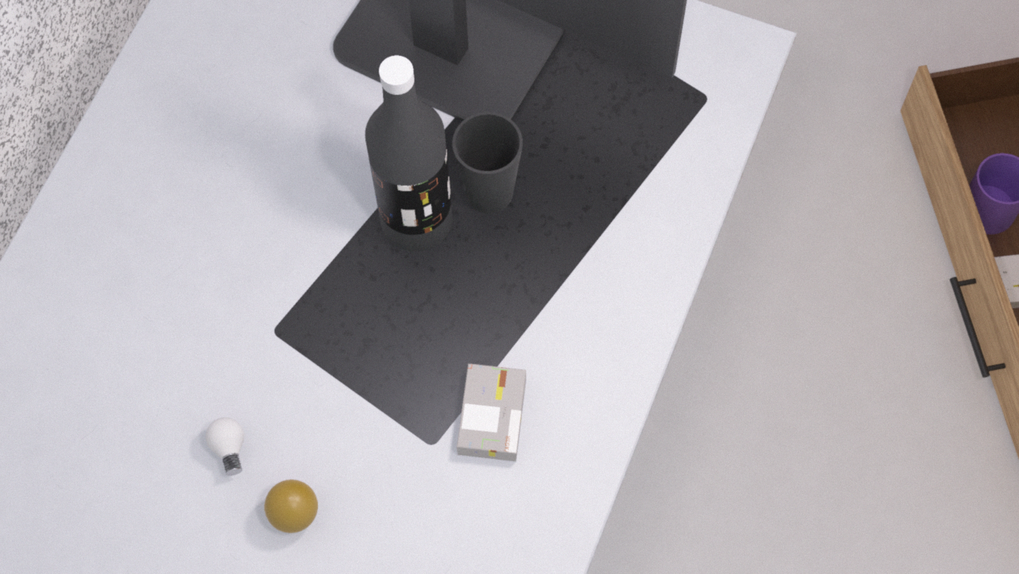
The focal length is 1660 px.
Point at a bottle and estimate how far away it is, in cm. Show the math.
Location: (408, 162)
Edges: (369, 159), (445, 147)
Size in the image = √((445 − 369)² + (159 − 147)²) = 77 px
Real size ≈ 7.3 cm
Distance from the camera = focal length × real size ÷ size in the image = 1660 × 7.3 ÷ 77 = 157.4 cm
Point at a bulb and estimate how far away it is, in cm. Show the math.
Location: (226, 443)
Edges: (224, 417), (224, 467)
Size in the image = 467 − 417 = 50 px
Real size ≈ 4.8 cm
Distance from the camera = focal length × real size ÷ size in the image = 1660 × 4.8 ÷ 50 = 159.4 cm
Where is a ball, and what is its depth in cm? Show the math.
Location: (291, 506)
Edges: (272, 487), (309, 524)
Size in the image = √((309 − 272)² + (524 − 487)²) = 52 px
Real size ≈ 5.0 cm
Distance from the camera = focal length × real size ÷ size in the image = 1660 × 5.0 ÷ 52 = 159.6 cm
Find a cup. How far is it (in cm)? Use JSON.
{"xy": [488, 152], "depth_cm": 172.9}
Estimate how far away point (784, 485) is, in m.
2.33
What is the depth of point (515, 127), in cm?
166.3
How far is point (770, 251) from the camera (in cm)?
247.7
